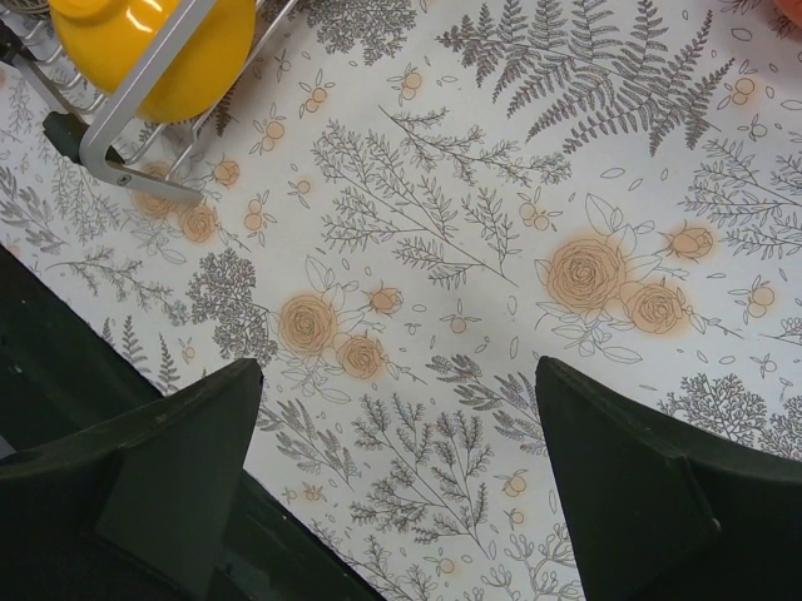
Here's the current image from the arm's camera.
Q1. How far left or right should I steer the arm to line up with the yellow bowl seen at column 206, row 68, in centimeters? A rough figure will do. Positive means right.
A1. -10

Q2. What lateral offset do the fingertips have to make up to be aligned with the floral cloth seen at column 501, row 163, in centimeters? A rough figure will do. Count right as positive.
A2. +6

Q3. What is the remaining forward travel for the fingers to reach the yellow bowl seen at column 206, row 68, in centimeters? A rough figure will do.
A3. 18

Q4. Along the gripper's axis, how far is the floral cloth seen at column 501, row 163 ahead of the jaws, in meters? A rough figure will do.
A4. 0.16

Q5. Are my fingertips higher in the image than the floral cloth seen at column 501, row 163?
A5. no

